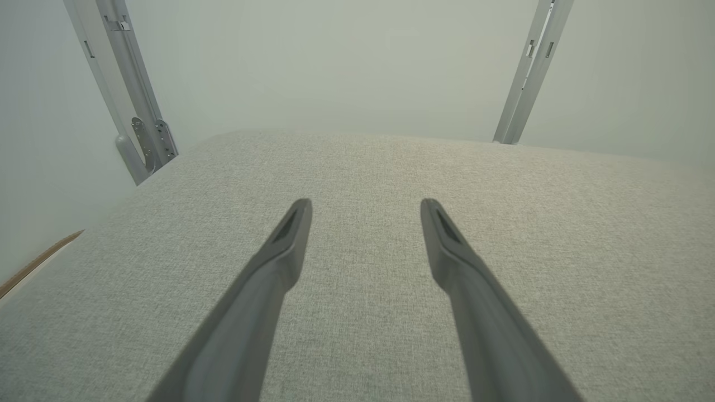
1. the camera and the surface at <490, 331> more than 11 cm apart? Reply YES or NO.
NO
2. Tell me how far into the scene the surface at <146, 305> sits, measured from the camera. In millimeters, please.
192
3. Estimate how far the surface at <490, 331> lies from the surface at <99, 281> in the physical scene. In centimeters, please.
28.3
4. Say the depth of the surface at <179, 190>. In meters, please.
0.311
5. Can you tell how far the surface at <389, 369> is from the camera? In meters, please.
0.167
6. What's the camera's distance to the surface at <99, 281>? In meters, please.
0.209
